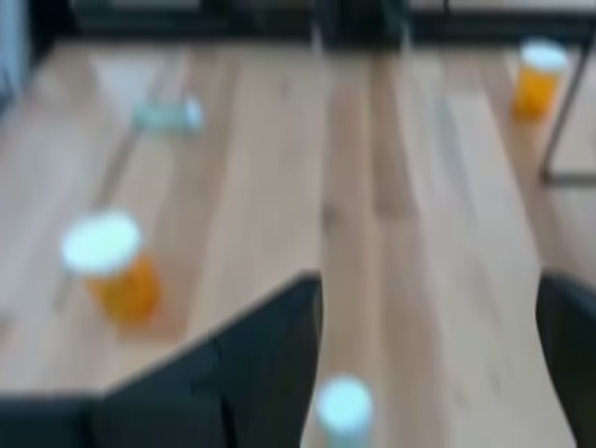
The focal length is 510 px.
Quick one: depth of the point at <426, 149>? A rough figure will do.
19 in
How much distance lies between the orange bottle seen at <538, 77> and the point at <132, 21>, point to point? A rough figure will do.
19 in
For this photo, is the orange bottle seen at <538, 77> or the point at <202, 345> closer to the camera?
The point at <202, 345>
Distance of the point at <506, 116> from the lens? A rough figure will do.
20 in
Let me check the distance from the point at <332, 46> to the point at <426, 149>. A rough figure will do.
8 in
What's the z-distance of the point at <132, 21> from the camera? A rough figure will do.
25 in
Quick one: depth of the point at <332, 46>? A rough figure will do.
24 in
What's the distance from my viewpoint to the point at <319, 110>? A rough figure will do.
21 in
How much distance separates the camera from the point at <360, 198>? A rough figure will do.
17 in
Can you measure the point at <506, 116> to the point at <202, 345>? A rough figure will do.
20 in
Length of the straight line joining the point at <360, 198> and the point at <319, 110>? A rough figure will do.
5 in
